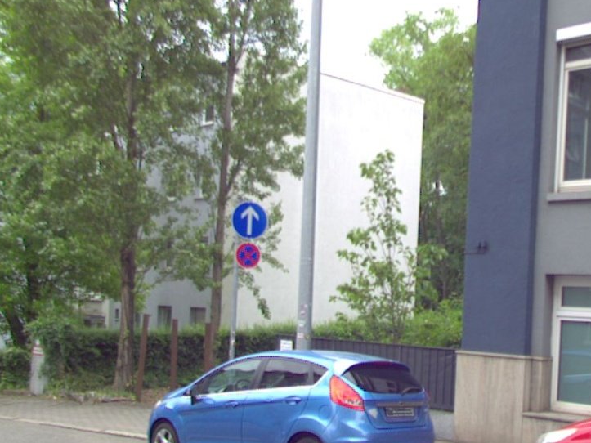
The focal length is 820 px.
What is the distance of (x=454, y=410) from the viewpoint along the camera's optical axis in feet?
36.2

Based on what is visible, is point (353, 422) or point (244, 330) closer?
point (353, 422)

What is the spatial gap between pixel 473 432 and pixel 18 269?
17140 mm

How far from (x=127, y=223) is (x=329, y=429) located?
1277 centimetres

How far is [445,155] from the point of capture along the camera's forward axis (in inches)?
1748

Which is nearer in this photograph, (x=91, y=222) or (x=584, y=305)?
(x=584, y=305)

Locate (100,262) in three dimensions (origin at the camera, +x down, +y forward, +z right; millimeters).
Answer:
(1220, 24463, -5665)

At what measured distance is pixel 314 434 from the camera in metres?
8.08

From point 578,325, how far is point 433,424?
122 inches

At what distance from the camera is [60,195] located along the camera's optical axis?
66.2ft

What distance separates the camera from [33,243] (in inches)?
962

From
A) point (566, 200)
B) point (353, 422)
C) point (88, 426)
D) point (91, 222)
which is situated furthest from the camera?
point (91, 222)

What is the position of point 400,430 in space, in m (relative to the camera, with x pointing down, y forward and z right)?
(2.08, 8.16, 1.08)

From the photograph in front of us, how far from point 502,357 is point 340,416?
384 cm

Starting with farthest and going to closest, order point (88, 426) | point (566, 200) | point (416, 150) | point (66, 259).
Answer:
point (416, 150) > point (66, 259) > point (88, 426) > point (566, 200)

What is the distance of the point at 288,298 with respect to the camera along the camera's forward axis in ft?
105

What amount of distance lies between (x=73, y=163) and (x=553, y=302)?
1236 cm

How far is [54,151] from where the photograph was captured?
20.1 meters

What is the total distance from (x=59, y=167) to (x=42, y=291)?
7.55 metres

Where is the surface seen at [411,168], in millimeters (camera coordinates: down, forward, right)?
(-2320, 37416, 5349)

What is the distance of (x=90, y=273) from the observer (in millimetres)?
24888

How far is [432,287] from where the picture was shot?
14049 millimetres

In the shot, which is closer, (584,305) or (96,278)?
(584,305)
